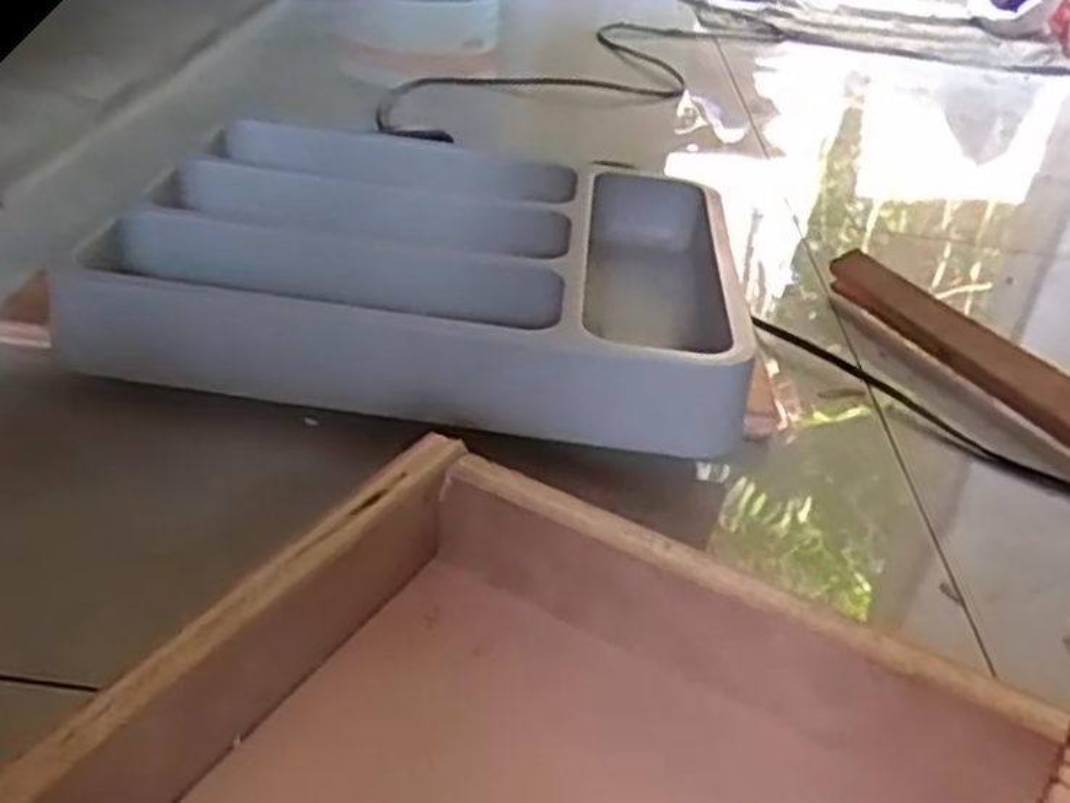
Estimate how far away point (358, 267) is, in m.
0.604
